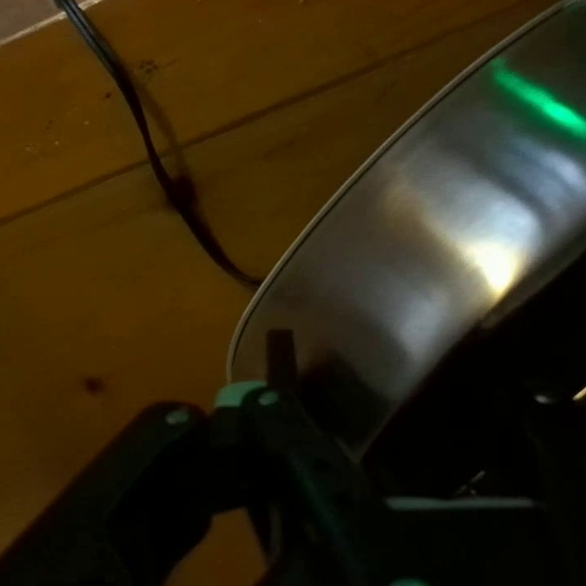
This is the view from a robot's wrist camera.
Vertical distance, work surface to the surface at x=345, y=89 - 0 mm
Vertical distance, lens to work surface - 316 mm
